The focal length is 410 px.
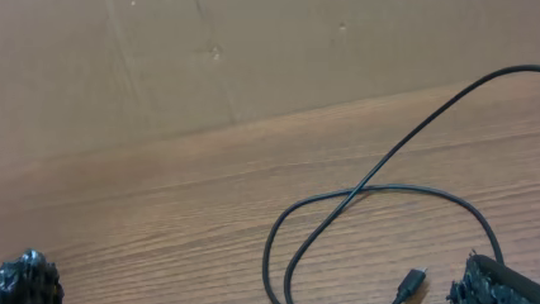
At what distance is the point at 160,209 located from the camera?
0.498 metres

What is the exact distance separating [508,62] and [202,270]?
497mm

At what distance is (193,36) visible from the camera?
610 mm

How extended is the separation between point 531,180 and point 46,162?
0.737 meters

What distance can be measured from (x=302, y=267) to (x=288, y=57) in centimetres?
34.6

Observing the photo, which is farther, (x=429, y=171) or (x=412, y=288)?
(x=429, y=171)

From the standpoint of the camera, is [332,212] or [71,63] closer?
[332,212]

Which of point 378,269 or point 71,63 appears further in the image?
point 71,63

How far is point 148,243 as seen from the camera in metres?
0.445

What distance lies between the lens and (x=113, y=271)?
0.420 meters

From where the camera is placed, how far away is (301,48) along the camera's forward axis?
599 millimetres

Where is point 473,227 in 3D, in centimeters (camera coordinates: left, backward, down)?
(-16.8, -34.5, 6.2)

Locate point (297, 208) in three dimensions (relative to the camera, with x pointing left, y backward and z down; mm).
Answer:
(-28, -430, 57)

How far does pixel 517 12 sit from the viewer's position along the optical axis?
539 mm

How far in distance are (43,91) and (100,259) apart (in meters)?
0.386

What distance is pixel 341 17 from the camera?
57.0cm

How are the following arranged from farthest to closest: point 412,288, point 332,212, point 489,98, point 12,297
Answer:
point 489,98
point 332,212
point 412,288
point 12,297

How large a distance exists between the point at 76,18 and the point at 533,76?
26.08 inches

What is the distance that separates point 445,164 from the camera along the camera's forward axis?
0.428 meters

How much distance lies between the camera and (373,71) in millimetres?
600

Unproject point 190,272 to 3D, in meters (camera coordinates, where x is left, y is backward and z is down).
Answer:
(0.073, -0.388, 0.111)

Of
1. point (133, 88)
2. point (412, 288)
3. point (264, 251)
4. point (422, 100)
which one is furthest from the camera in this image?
point (133, 88)

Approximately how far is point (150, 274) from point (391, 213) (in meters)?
0.235
